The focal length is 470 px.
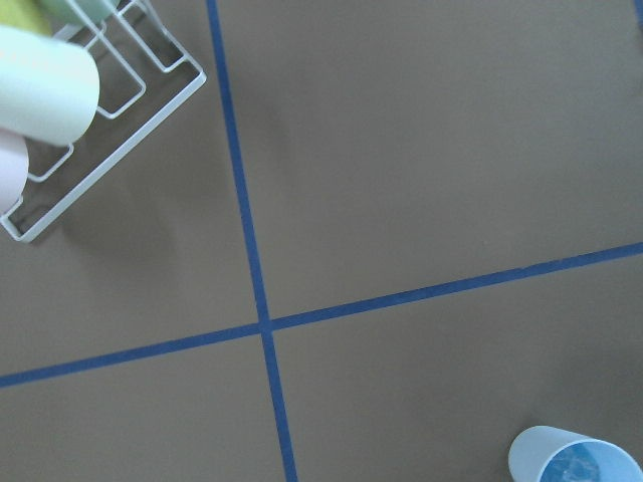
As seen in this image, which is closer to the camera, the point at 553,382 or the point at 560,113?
the point at 553,382

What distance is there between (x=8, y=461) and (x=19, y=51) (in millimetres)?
344

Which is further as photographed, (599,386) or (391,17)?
(391,17)

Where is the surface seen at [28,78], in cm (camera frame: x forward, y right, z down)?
(31.1, -19.6, -11.0)

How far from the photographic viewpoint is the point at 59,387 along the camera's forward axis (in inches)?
16.34

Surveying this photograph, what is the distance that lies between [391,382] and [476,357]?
77mm

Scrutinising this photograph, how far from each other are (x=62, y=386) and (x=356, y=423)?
262mm

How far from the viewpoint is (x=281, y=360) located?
0.41 meters

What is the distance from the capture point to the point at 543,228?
41.7 cm

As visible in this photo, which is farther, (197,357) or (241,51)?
(241,51)

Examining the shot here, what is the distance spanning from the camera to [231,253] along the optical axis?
1.392 ft

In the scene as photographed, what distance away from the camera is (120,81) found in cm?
44.7

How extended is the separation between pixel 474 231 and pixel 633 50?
232mm

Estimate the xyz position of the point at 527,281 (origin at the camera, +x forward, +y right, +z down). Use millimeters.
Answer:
(411, 181, 33)

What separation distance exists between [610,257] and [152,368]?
41.6 cm

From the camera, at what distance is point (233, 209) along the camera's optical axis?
1.410ft

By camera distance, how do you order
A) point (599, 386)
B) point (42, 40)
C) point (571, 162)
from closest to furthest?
point (42, 40), point (599, 386), point (571, 162)

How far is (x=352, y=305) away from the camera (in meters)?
0.41

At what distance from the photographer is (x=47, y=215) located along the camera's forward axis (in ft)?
1.41

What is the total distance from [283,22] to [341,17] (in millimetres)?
56

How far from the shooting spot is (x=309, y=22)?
0.45m

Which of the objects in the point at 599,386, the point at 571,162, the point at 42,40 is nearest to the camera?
the point at 42,40

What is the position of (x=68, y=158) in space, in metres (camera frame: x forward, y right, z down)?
(0.440, -0.238, -0.081)
